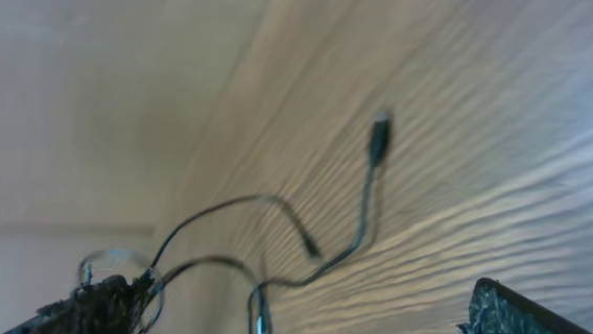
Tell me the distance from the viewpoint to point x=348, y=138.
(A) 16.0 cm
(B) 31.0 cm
B
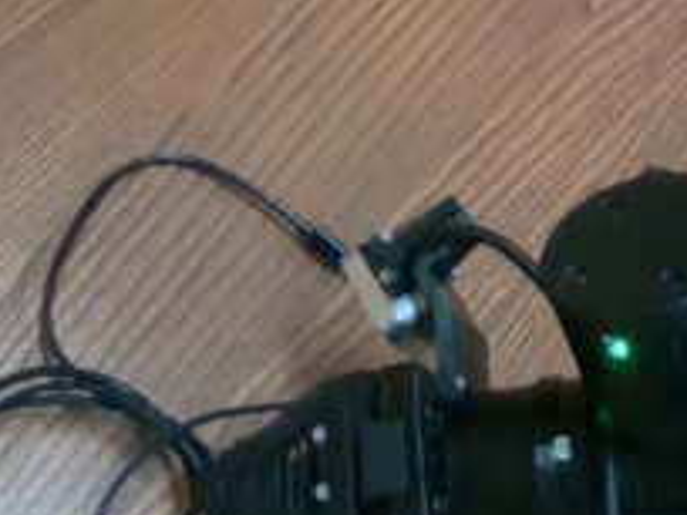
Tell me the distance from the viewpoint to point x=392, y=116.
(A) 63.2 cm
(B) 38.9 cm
A
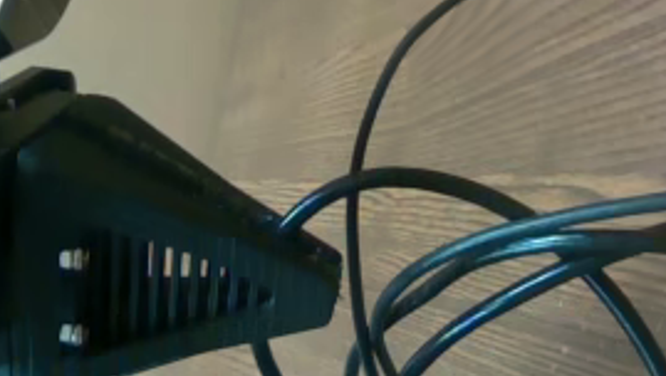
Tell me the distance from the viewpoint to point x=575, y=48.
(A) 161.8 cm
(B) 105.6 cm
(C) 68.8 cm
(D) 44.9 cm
D
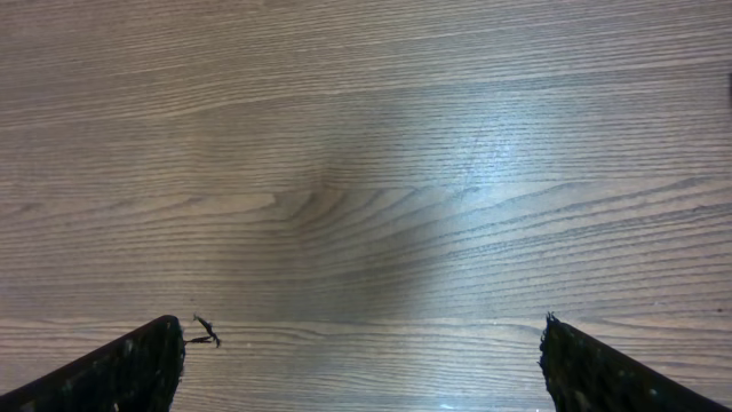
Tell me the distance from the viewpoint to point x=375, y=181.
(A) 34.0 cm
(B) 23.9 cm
A
